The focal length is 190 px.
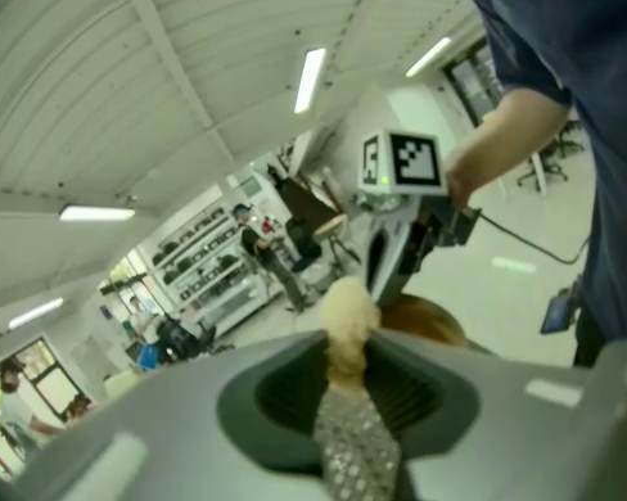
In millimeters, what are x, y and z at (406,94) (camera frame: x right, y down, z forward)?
(1782, -3148, 2893)

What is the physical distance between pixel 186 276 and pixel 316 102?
3855 mm

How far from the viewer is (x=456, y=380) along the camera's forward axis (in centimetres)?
4.8

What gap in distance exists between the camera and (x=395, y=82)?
2836mm

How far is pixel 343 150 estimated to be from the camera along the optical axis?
4.64m

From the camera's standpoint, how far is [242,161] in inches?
133.37

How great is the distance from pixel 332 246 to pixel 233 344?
2.19 metres

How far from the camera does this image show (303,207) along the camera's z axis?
201.38 inches

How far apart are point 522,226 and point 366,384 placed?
213.7cm

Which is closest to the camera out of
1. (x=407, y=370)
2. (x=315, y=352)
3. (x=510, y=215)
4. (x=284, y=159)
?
(x=407, y=370)

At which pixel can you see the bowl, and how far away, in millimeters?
[427, 321], 180 millimeters

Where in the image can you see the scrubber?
(348,316)

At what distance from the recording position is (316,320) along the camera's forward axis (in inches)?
84.97

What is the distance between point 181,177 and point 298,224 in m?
2.11

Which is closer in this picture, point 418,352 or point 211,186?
point 418,352

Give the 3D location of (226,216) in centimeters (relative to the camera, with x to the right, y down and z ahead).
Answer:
(-158.1, -59.6, 340.2)

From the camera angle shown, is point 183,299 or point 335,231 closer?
point 335,231

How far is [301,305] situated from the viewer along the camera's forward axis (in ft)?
8.29

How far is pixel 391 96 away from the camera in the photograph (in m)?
2.85
